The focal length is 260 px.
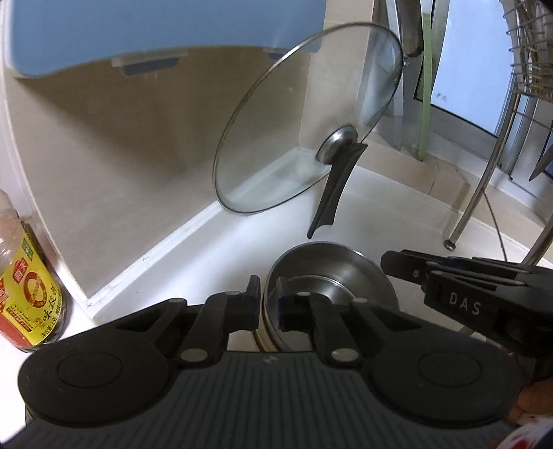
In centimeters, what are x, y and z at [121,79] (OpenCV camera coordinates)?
(-11.2, -10.5, 15.0)

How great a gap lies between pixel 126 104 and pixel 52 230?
4.51 inches

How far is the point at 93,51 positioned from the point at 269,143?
1.106 ft

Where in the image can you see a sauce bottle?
(24,294)

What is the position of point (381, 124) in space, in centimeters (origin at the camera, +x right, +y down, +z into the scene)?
(23.2, -19.9, 47.9)

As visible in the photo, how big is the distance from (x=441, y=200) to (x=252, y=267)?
1.259 feet

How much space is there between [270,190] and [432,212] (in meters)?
0.324

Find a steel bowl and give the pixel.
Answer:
(331,276)

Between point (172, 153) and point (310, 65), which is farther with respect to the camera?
point (310, 65)

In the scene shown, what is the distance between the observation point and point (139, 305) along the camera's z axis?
9.91 inches

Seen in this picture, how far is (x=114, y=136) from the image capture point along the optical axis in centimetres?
17.0

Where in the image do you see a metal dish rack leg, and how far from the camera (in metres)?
(449, 243), 0.409 metres

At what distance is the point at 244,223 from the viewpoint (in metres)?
0.403

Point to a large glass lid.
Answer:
[304, 121]

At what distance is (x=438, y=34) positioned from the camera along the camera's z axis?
1.230ft

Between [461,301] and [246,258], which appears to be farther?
[246,258]

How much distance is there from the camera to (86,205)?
17.1 centimetres

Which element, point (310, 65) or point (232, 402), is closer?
point (232, 402)

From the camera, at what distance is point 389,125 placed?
443mm

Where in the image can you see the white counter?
[380, 214]

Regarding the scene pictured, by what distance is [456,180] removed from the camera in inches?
15.56

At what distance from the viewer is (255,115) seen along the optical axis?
0.331 m
